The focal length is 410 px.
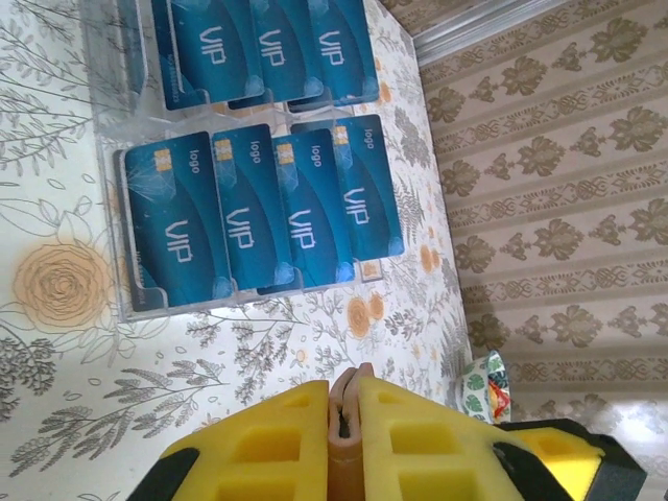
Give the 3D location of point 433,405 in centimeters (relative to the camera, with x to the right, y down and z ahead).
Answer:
(1.8, 2.9, 7.6)

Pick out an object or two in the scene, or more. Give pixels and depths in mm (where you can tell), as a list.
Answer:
- credit cards (262, 214): 213 mm
- card holder (349, 450): 68 mm
- clear rack (141, 308)

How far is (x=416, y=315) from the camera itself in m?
0.518

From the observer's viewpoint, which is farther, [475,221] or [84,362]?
[475,221]

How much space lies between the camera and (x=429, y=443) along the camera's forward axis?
0.072 metres

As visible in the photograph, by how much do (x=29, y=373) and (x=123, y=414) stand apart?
1.85 inches

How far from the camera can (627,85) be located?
0.599 meters

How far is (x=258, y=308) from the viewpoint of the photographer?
28.5 centimetres

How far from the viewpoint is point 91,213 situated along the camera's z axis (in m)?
0.200

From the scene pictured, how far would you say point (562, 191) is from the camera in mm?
649

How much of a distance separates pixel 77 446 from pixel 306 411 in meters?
0.160

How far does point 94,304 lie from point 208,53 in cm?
14.3

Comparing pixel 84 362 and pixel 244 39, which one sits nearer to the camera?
pixel 84 362

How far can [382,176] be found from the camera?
240mm

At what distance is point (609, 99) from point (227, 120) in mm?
635

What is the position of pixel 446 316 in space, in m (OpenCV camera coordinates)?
(0.162, 0.098, 0.608)

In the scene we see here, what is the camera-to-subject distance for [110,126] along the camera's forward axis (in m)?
0.215

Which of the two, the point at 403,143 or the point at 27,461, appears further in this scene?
the point at 403,143
